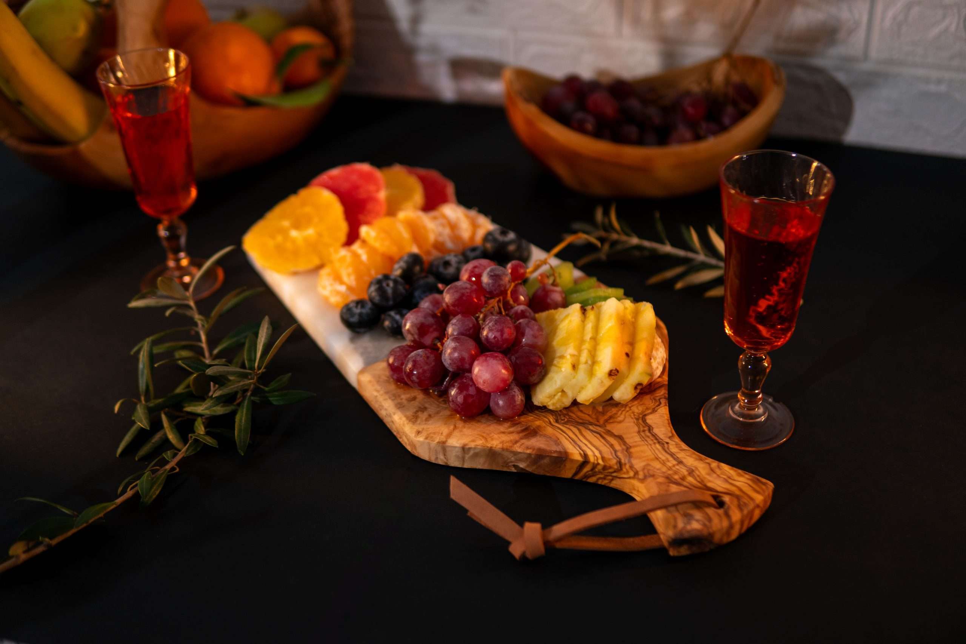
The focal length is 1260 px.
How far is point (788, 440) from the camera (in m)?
0.659
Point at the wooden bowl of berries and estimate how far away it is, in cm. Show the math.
Location: (646, 123)
Opposite edges: (517, 135), (778, 110)
Span in pixels = √((778 - 517)² + (135 - 110)²) = 262 px
Actual span ≈ 17.6 cm
Depth = focal length · actual span / span in pixels = 1260 · 17.6 / 262 = 84.6 cm
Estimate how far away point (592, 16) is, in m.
0.934
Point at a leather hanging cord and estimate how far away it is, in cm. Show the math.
Location: (567, 530)
Opposite edges: (473, 518), (716, 505)
Span in pixels = √((716 - 473)² + (518 - 505)²) = 243 px
Actual span ≈ 11.6 cm
Depth = focal length · actual span / span in pixels = 1260 · 11.6 / 243 = 60.1 cm
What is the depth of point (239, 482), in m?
0.656
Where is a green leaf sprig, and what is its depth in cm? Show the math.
Location: (640, 246)
Opposite edges: (571, 225), (723, 269)
Span in pixels = √((723 - 571)² + (269 - 225)²) = 158 px
Actual span ≈ 10.0 cm
Depth = focal length · actual span / span in pixels = 1260 · 10.0 / 158 = 79.7 cm
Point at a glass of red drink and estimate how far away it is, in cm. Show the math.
Location: (765, 283)
Opposite edges: (742, 448), (780, 152)
Span in pixels = √((780 - 742)² + (448 - 152)²) = 298 px
Actual span ≈ 14.8 cm
Depth = focal length · actual span / span in pixels = 1260 · 14.8 / 298 = 62.6 cm
